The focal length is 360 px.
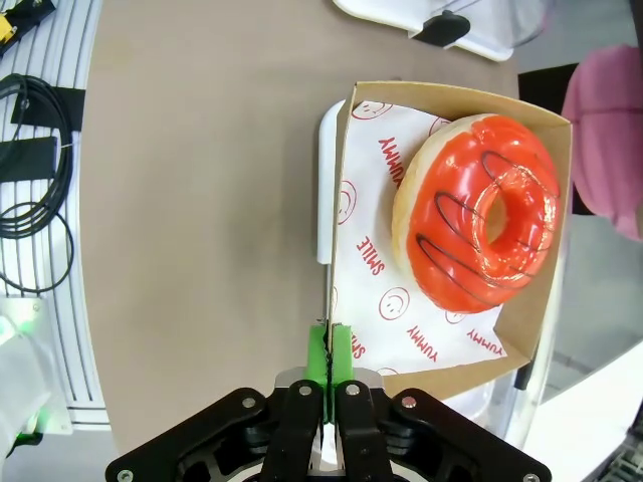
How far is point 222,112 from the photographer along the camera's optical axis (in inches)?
13.78

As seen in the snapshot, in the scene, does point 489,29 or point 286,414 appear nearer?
point 286,414

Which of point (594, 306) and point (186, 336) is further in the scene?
point (594, 306)

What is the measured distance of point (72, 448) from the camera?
469 millimetres

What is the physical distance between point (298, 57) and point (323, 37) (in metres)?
0.042

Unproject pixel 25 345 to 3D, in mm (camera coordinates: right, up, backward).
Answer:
(-445, -145, -401)

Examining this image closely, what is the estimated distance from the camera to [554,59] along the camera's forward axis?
164.7 cm

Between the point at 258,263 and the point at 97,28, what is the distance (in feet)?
1.055

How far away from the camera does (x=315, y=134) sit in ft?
1.275

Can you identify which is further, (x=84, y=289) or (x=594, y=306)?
(x=594, y=306)

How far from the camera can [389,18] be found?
1.211ft

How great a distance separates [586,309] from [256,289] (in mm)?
2590

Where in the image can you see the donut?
(480,226)

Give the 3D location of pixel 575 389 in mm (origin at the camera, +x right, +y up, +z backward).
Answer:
(664, -368, -742)

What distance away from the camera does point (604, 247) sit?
2.095m

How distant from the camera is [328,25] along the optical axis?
0.373 meters

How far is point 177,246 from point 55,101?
0.299 m

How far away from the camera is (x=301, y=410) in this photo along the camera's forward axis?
92 millimetres
